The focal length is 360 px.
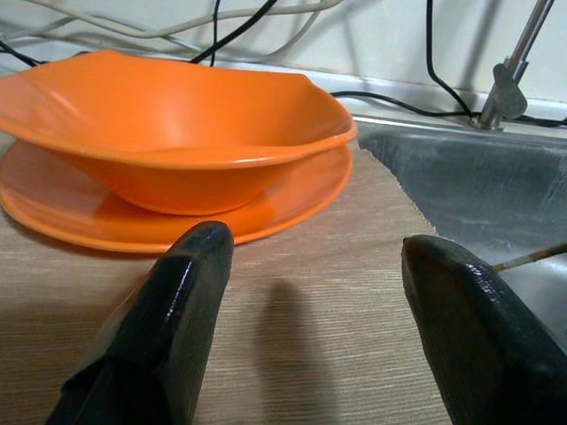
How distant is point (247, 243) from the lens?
18.1 cm

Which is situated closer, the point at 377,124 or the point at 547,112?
the point at 377,124

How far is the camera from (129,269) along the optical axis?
0.501 ft

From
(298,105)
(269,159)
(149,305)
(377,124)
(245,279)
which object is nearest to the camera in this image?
(149,305)

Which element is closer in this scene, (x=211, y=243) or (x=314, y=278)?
(x=211, y=243)

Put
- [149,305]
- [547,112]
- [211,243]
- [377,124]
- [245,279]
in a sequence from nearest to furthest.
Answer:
[149,305], [211,243], [245,279], [377,124], [547,112]

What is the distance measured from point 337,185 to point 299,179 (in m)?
0.026

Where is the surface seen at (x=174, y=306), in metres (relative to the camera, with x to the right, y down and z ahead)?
(-0.020, 0.016, 0.064)

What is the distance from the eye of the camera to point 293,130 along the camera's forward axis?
0.248 metres

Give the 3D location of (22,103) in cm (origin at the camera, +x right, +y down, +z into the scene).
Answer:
(-12.9, -5.5, 17.3)

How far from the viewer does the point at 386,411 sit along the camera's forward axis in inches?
4.52

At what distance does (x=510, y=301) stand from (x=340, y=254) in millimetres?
118

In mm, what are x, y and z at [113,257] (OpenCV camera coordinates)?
(-77, 18, 157)

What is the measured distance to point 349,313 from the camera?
14.9 cm

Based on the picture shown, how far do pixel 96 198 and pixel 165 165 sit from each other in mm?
86

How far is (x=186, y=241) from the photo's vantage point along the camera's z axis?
86mm

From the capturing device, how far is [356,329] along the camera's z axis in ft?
0.466

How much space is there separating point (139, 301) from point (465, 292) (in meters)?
0.062

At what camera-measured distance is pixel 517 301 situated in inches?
2.61

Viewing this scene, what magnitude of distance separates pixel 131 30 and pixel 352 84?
0.283 meters

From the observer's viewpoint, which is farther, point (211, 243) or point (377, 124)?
point (377, 124)

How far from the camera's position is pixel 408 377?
0.126 metres

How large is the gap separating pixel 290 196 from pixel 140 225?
0.085 metres
